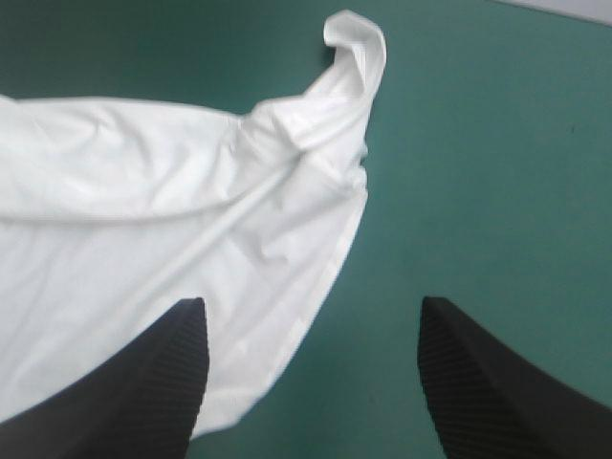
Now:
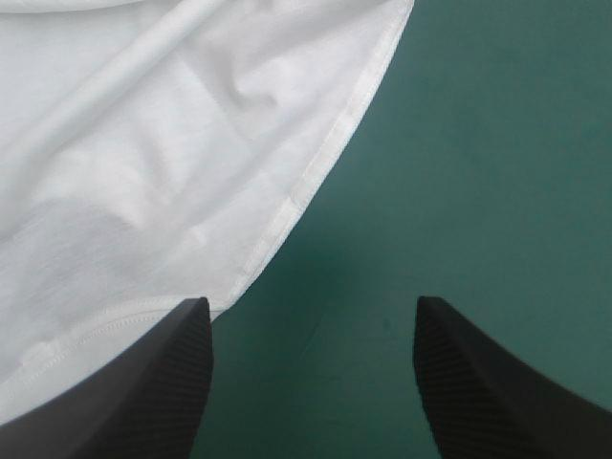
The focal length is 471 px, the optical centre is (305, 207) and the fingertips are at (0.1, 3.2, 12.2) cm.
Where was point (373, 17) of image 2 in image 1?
[343, 206]
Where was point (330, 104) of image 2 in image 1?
[321, 257]
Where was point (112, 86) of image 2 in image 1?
[187, 259]
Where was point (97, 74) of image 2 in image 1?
[178, 253]
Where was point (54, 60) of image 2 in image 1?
[150, 247]
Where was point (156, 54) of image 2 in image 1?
[214, 239]
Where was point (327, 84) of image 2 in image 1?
[318, 246]
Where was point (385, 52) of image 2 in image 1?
[353, 224]
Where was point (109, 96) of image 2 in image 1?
[185, 265]
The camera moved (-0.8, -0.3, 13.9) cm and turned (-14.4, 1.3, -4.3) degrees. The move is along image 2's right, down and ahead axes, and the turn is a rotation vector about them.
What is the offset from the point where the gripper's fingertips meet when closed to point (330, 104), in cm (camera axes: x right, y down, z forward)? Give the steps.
In image 1: (321, 257)
Lens distortion: small
With the camera's turn undone = (321, 257) rotated by (14.4, -1.3, 4.3) degrees = (311, 139)
Disparity in y = 139 - 104 = 35 px
Pixels from centre = 139 - 207 = -68 px
Depth = (focal length × move down - pixels from centre × move ahead) / disparity = (471 × (-0.3) - (-68) × 13.9) / 35 = (-141.3 - (-945.2)) / 35 = 803.9 / 35 = 23.0 cm
Right of the camera = (x - centre x) × depth / focal length = (330 - 305) × 23.0 / 471 = 1.2 cm
Down from the camera = (y - centre y) × depth / focal length = (104 - 207) × 23.0 / 471 = -5.0 cm
Offset = (right, down, depth) - fingertips = (1.2, -5.0, 23.0) - (0.1, 3.2, 12.2) = (1.1, -8.2, 10.8) cm
Would closing now pinch that exact spot? no
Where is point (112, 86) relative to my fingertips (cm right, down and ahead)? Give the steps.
In image 1: (187, 259)
Lens distortion: small
With the camera's turn undone = (187, 259) rotated by (14.4, -1.3, 4.3) degrees = (176, 130)
Disparity in x = 176 - 112 = 64 px
Pixels from centre = 176 - 305 = -129 px
Depth = (focal length × move right - pixels from centre × move ahead) / disparity = (471 × (-0.8) - (-129) × 13.9) / 64 = (-376.8 - (-1793.1)) / 64 = 1416.3 / 64 = 22.1 cm
Right of the camera = (x - centre x) × depth / focal length = (112 - 305) × 22.1 / 471 = -9.1 cm
Down from the camera = (y - centre y) × depth / focal length = (86 - 207) × 22.1 / 471 = -5.7 cm
Offset = (right, down, depth) - fingertips = (-9.1, -5.7, 22.1) - (0.1, 3.2, 12.2) = (-9.2, -8.9, 9.9) cm
Would closing now pinch that exact spot? no
